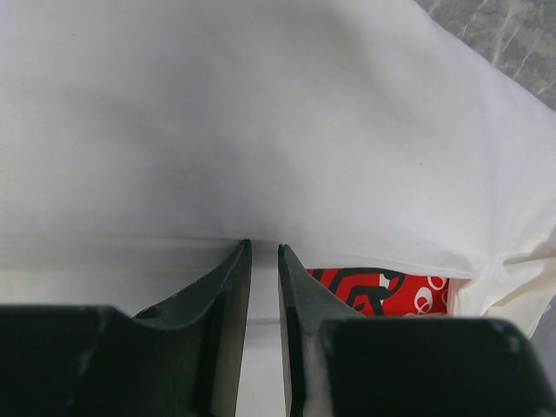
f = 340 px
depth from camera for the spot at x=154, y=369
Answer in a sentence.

The distance from the camera to the spot at x=154, y=369 is 2 in.

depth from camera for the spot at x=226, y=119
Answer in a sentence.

The distance from the camera to the spot at x=226, y=119 is 5 in.

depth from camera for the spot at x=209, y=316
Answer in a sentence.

The distance from the camera to the spot at x=209, y=316 is 3 in.

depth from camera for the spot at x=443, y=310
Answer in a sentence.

The distance from the camera to the spot at x=443, y=310 is 11 in.

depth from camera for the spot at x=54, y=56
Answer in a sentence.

The distance from the camera to the spot at x=54, y=56 is 4 in.

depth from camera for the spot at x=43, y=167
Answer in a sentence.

The distance from the camera to the spot at x=43, y=167 is 4 in.

